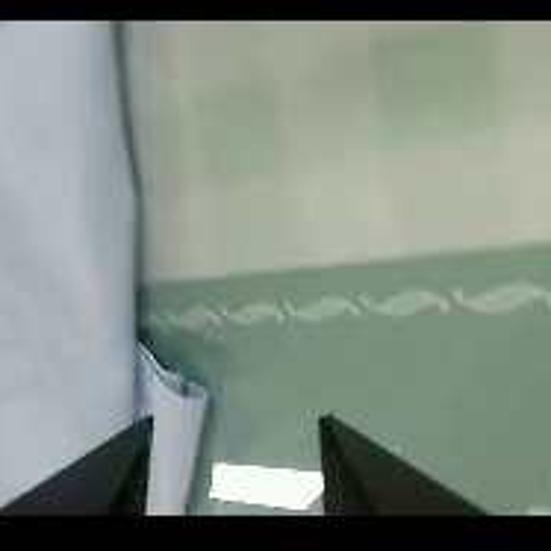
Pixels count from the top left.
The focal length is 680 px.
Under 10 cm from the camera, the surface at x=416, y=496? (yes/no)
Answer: No.
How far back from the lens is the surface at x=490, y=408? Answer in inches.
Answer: 10.4 in.
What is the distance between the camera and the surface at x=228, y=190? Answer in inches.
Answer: 11.8 in.
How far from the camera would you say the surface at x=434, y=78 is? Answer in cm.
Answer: 23.9 cm.
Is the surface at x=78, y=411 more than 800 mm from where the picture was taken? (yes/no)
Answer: No.
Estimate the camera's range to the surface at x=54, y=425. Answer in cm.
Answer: 39.7 cm.
